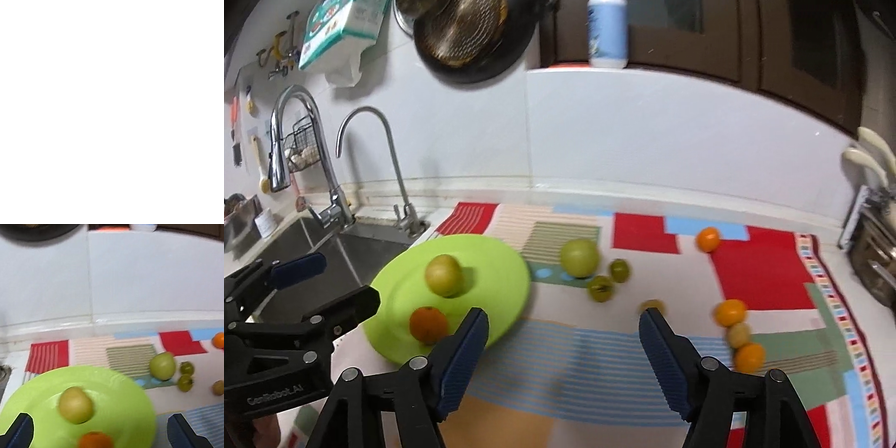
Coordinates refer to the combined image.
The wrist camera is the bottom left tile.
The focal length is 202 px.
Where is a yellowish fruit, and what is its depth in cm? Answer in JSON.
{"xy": [75, 404], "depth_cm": 25.0}
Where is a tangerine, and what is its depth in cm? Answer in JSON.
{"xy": [95, 447], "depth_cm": 20.7}
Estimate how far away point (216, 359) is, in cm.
39.3
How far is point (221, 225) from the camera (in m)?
0.391
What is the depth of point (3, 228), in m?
0.289
